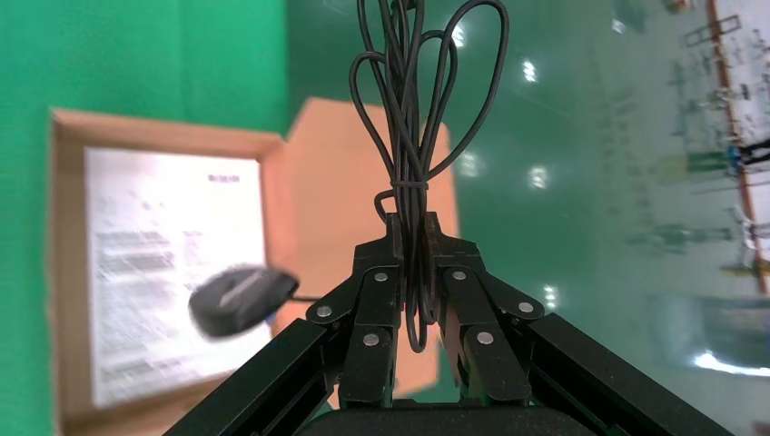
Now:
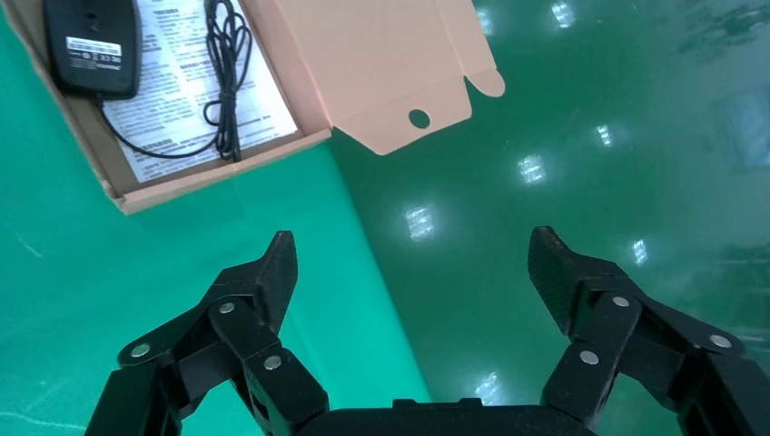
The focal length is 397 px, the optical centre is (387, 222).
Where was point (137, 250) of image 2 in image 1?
out of view
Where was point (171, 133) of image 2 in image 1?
[148, 355]
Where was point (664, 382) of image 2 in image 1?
on the gripper
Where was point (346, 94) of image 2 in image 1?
hidden
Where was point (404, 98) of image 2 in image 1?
hidden
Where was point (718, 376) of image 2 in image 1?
on the gripper
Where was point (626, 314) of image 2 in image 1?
on the gripper
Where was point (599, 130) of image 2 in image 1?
hidden
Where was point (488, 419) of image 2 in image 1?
on the gripper
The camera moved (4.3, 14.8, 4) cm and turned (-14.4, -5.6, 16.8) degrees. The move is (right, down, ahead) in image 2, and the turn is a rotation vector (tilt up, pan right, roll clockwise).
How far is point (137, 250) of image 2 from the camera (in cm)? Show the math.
In image 1: out of view, so can't triangulate
Estimated depth ≈ 31.2 cm
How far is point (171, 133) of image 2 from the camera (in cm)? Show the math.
In image 1: (148, 355)
Lens distortion: small
Without the rotation = (148, 355) rotated by (14.4, 5.6, -16.8) degrees = (240, 299)
Shift in y = 299 − 133 = 166 px
Pixels from centre = 299 − 222 = 77 px
Depth = (focal length × move down − pixels from centre × move ahead) / shift = (397 × 14.8 − 77 × 4) / 166 = (5875.6 − 308) / 166 = 5567.6 / 166 = 33.5 cm
